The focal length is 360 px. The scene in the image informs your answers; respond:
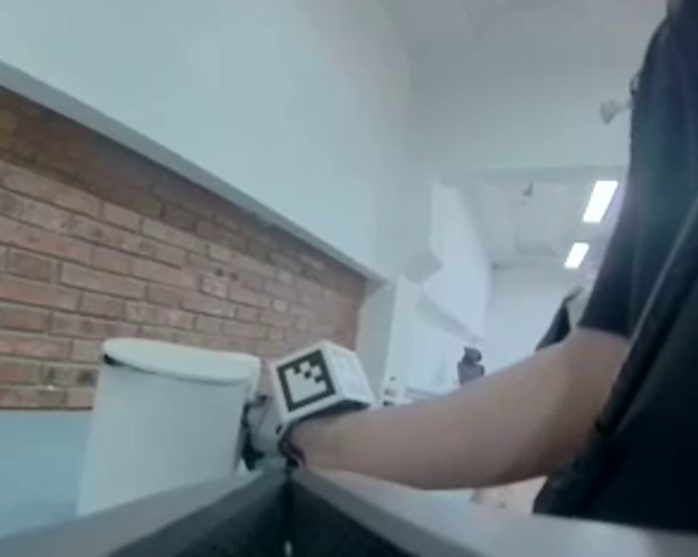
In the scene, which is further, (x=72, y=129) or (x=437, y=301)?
(x=437, y=301)

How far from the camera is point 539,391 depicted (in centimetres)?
29.0

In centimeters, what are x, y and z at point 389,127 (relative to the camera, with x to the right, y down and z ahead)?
(24.7, -85.2, 199.4)

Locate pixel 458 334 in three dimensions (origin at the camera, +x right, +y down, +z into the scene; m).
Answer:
(1.345, 0.670, 4.409)

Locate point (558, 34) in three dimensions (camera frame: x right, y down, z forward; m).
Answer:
(1.356, -1.485, 1.931)

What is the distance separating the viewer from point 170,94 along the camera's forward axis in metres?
0.754

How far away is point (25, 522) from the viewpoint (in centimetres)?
25.0

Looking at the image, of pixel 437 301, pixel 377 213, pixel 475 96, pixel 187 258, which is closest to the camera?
pixel 187 258

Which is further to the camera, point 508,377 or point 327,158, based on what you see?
point 327,158

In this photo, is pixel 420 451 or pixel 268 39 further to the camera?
pixel 268 39

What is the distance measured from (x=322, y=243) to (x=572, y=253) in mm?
4902

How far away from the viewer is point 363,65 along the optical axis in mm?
1705

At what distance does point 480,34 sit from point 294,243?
196.6 cm

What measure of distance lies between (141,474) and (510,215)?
188.54 inches

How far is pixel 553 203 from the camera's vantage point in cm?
396.1

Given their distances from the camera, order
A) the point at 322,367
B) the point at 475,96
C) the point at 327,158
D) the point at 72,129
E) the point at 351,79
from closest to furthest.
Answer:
the point at 322,367
the point at 72,129
the point at 327,158
the point at 351,79
the point at 475,96

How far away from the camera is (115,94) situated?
0.625 meters

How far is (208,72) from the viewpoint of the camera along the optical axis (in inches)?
33.72

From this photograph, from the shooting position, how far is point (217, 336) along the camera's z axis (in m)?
1.110

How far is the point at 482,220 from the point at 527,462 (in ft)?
15.439

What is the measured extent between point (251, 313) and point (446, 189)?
160.9 centimetres

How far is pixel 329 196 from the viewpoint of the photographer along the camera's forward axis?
1.445 metres

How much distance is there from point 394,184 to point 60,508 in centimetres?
204.6
